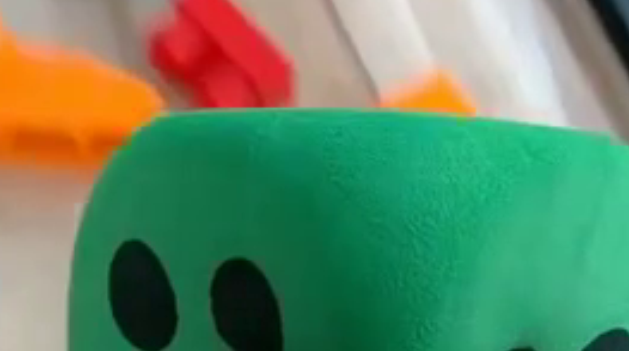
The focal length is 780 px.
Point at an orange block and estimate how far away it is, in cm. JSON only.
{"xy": [17, 101], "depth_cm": 29.6}
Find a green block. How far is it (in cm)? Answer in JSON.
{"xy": [453, 237], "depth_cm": 8.8}
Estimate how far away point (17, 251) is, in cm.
30.6
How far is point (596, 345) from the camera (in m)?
0.108
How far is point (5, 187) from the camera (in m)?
0.316
